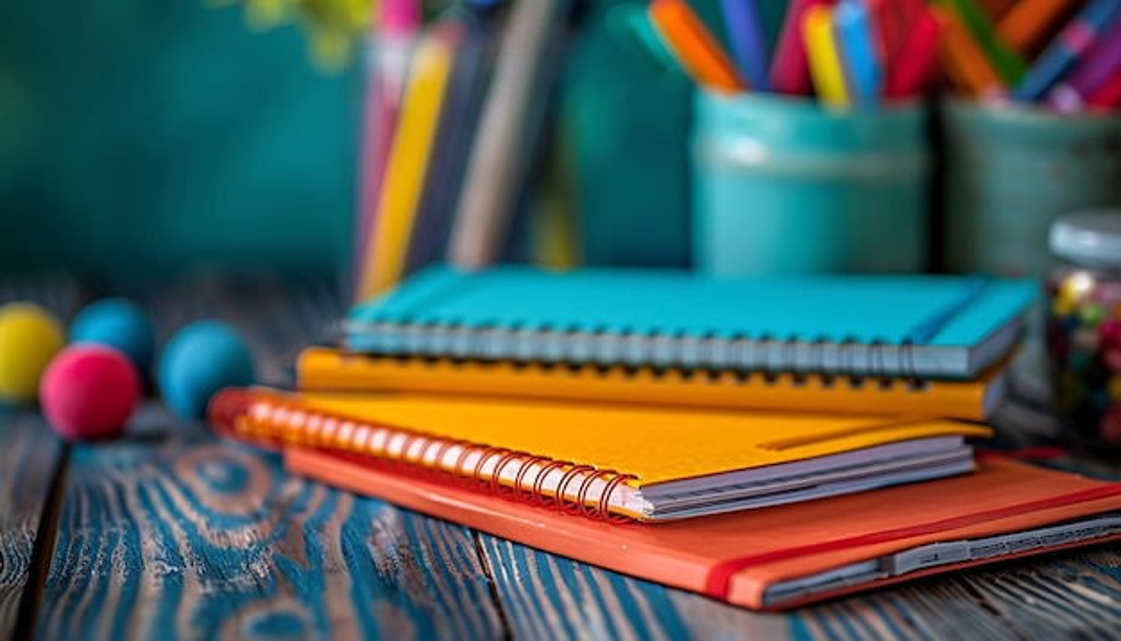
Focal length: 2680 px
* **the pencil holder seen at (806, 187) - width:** 8 cm
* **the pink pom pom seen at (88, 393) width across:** 3 cm
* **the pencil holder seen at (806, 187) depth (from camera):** 89 cm
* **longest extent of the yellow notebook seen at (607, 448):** 21 cm
